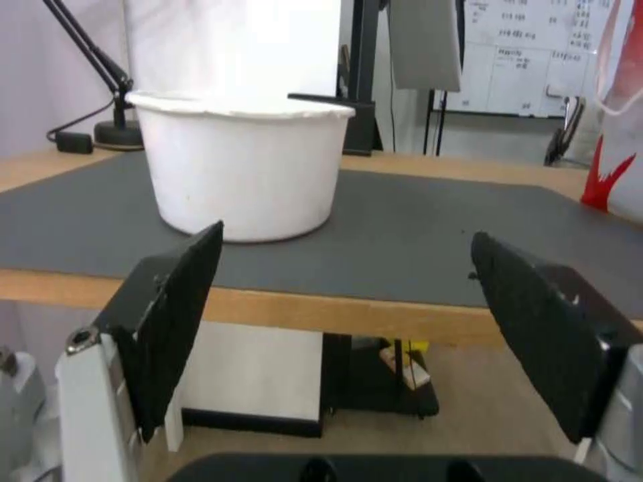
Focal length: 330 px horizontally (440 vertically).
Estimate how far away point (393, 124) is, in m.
2.792
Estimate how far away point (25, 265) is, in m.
0.260
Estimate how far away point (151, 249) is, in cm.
29.6
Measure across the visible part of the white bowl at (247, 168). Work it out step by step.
True size ≈ 18.6 cm
Opposite edges: (149, 164), (337, 173)
Apparent size = sqrt((337 - 149)^2 + (173 - 164)^2) = 188 px
